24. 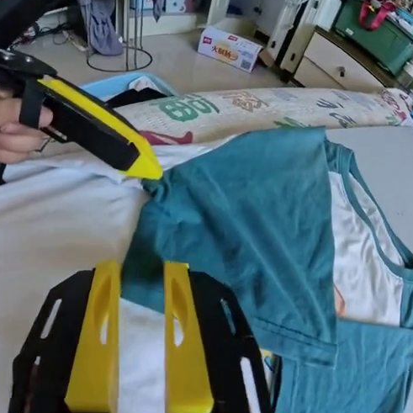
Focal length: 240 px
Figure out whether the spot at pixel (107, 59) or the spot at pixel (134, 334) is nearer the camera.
spot at pixel (134, 334)
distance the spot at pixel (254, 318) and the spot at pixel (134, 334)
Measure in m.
0.140
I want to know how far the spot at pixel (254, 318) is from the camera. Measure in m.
0.256
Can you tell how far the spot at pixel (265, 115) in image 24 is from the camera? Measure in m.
0.572
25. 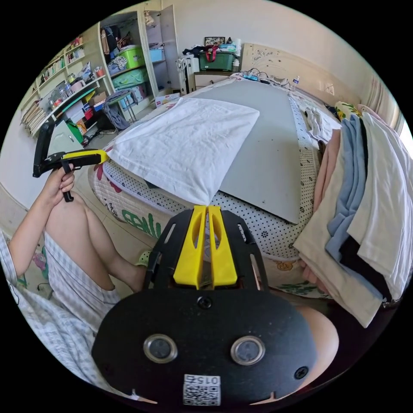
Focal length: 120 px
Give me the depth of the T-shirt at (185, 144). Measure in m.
0.289
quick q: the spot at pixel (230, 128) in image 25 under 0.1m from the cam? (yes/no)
No
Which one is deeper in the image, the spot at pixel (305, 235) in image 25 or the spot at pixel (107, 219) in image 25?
spot at pixel (107, 219) in image 25
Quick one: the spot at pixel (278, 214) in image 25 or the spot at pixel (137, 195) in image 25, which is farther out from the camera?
spot at pixel (137, 195) in image 25
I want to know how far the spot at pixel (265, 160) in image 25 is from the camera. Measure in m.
0.285
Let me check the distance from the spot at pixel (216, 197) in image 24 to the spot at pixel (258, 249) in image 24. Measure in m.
0.089
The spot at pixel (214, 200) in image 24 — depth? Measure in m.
0.332
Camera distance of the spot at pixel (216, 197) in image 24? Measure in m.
0.336
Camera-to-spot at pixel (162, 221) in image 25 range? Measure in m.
0.324
